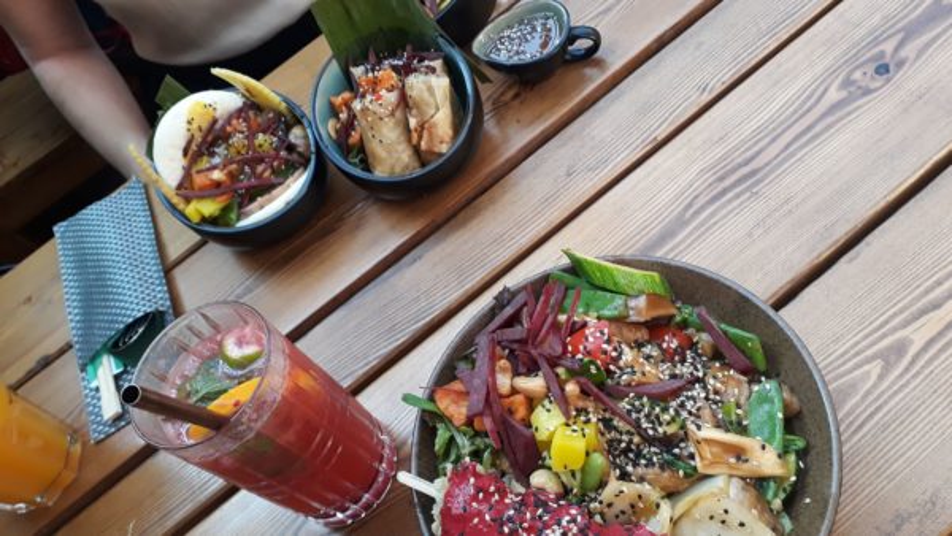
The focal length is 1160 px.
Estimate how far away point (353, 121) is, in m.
0.76
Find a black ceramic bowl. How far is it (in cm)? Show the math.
Location: (432, 168)
Edges: (318, 138), (481, 124)
Span in pixels = sqrt((481 - 318)**2 + (138 - 124)**2) = 164 px
True span ~ 10.6 cm
Depth = focal length * true span / span in pixels = 1160 * 10.6 / 164 = 75.0 cm
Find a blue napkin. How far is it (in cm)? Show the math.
Location: (108, 281)
Edges: (92, 440), (121, 189)
Span in pixels = sqrt((121 - 92)**2 + (440 - 189)**2) = 253 px
True span ~ 17.4 cm
Depth = focal length * true span / span in pixels = 1160 * 17.4 / 253 = 79.8 cm
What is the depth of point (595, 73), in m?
0.77
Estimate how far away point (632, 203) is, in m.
0.72
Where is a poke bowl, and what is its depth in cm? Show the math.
Location: (238, 165)
Edges: (154, 130), (322, 199)
Span in pixels = sqrt((322 - 154)**2 + (199 - 130)**2) = 182 px
True span ~ 12.1 cm
Depth = focal length * true span / span in pixels = 1160 * 12.1 / 182 = 77.1 cm
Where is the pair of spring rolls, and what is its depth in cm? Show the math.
Location: (403, 116)
Edges: (394, 175), (416, 64)
Span in pixels = sqrt((416 - 394)**2 + (175 - 64)**2) = 113 px
True span ~ 7.3 cm
Depth = focal length * true span / span in pixels = 1160 * 7.3 / 113 = 74.9 cm
